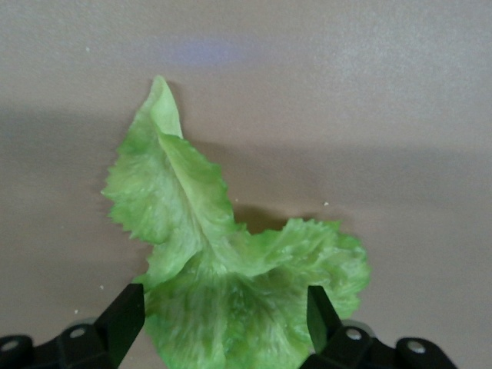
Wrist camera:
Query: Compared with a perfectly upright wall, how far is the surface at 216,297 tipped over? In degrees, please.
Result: approx. 71 deg
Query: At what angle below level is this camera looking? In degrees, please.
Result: approx. 72 deg
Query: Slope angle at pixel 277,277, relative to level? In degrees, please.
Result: approx. 5 deg
